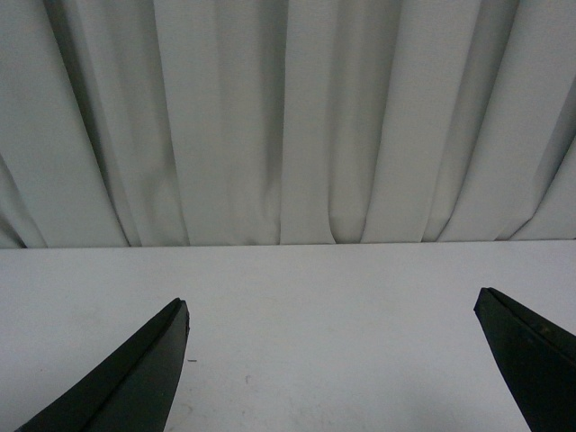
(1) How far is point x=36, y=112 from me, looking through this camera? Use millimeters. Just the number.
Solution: 426
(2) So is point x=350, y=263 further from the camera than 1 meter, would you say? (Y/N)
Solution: N
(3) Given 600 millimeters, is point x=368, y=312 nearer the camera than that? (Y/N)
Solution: Y
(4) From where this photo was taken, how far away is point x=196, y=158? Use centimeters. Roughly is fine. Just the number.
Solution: 46
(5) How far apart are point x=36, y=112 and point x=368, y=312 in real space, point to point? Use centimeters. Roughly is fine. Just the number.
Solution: 47
